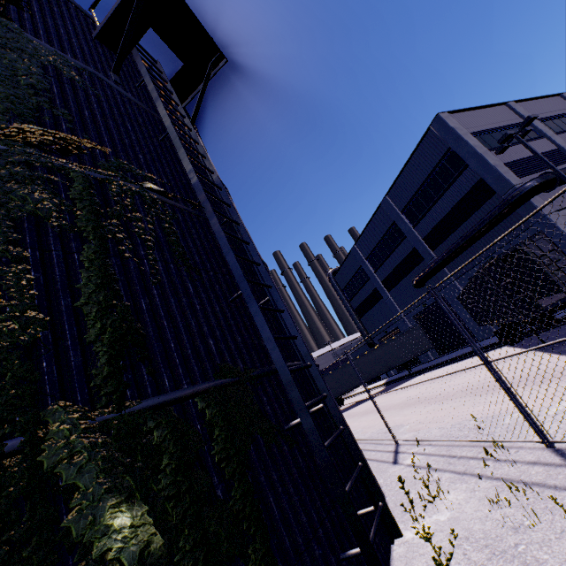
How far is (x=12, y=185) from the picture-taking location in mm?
2834

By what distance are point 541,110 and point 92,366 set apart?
35.4m

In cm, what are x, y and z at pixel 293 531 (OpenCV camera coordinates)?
(10, 252, 286)

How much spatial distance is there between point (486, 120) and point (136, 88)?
83.1 ft

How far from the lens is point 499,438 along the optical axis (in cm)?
577

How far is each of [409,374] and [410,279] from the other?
358 inches

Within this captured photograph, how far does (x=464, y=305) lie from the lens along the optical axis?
19.6 meters

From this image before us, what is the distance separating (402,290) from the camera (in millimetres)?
29516

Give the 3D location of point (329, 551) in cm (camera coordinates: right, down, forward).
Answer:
(50, 291, 307)

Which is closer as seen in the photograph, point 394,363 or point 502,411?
point 502,411

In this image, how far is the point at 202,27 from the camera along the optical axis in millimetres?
6945

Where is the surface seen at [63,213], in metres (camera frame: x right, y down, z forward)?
(-2.44, -0.77, 3.14)

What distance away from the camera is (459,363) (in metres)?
18.6

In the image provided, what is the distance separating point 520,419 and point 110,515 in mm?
7763

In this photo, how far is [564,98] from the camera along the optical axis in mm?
25672

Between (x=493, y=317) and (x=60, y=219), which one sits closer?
(x=60, y=219)

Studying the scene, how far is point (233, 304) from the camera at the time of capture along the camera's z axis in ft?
14.5

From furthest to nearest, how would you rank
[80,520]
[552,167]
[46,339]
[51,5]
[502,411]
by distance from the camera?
[552,167] → [502,411] → [51,5] → [46,339] → [80,520]

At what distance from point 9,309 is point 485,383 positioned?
1360 centimetres

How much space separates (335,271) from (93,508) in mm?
40121

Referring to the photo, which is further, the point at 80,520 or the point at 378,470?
the point at 378,470

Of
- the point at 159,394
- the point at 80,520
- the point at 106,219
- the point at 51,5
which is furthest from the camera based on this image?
the point at 51,5

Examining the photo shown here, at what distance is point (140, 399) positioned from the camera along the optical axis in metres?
2.56
